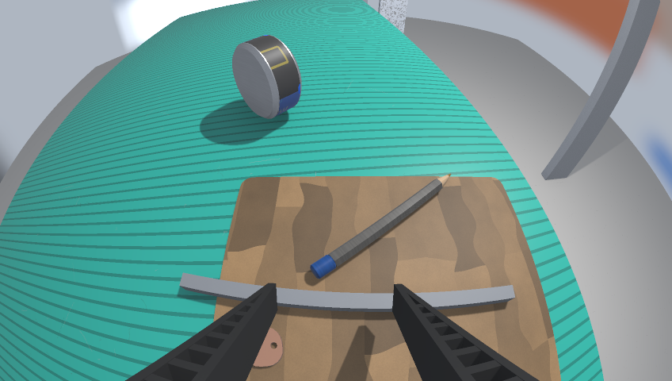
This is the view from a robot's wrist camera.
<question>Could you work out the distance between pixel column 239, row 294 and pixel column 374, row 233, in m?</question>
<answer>~0.094 m</answer>
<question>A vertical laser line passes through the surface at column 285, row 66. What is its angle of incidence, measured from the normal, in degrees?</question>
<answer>~60 deg</answer>
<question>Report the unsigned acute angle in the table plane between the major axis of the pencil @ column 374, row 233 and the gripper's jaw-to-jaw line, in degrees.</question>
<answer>~37 deg</answer>
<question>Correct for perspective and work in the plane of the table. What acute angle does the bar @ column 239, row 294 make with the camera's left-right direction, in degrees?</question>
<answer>~3 deg</answer>
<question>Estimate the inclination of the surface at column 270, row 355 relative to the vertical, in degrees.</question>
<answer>~90 deg</answer>
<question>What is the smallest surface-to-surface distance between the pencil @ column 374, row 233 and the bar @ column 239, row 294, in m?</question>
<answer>~0.009 m</answer>
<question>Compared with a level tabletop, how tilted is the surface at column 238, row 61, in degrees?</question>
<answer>~90 deg</answer>
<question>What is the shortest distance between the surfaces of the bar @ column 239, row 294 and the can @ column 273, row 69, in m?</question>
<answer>~0.158 m</answer>
